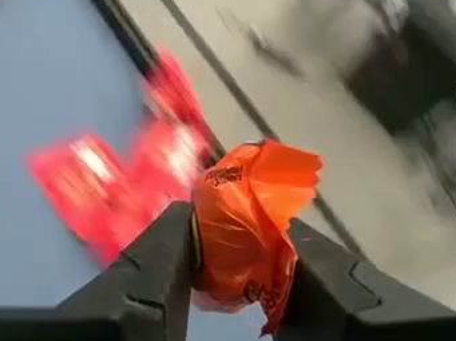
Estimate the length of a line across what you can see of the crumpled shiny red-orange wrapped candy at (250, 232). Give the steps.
Physical span ≈ 2.0 cm
Edges: (195, 218), (292, 243)
Apparent span = √((292 − 195)² + (243 − 218)²) = 100 px
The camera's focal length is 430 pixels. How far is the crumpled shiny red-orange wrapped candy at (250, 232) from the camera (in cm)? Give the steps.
Depth = focal length × physical span / apparent span = 430 × 2.0 / 100 = 8.6 cm
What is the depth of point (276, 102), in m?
1.994
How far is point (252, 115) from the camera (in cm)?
185.8
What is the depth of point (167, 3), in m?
2.024
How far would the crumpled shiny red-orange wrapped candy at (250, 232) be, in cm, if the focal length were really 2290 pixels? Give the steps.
Depth = focal length × physical span / apparent span = 2290 × 2.0 / 100 = 45.8 cm
